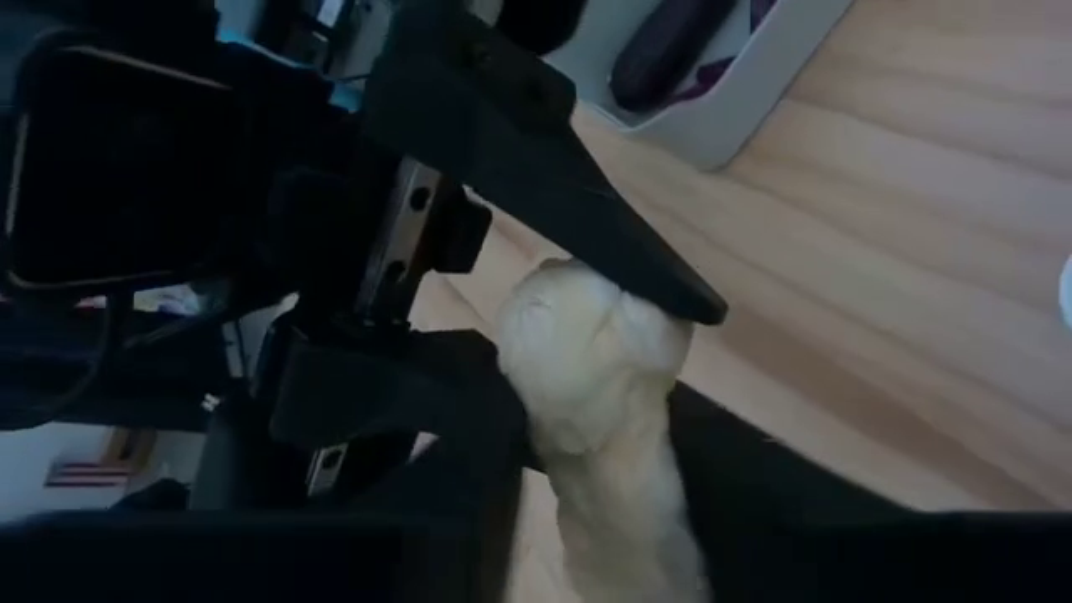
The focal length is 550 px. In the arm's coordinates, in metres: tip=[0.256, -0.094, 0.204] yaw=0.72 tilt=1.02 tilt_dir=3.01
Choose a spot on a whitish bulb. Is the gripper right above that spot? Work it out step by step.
Whitish bulb: at (593, 349)
Going straight down, the gripper lands at: (903, 453)
Gap right in the picture ≈ 0.008 m (measured parallel to the ground, though from here the point appears left of the landing spot)
Gap up in the picture ≈ 0.008 m
Picture right, in the arm's axes = (cos(yaw), sin(yaw)) = (cos(0.72), sin(0.72)) = (0.752, 0.659)
Picture up, in the arm's axes = (-sin(yaw), cos(yaw)) = (-0.659, 0.752)
Move = gap right · picture right + gap up · picture up = 0.008 · (0.752, 0.659) + 0.008 · (-0.659, 0.752) = (0.001, 0.011) m
Goal = tip + move = (0.256, -0.094) + (0.001, 0.011) = (0.257, -0.083) m
Length of the move = √(0.001² + 0.011²) = 0.011 m
Lined up (within 0.02 m)? 0.011 < 0.02, so yes
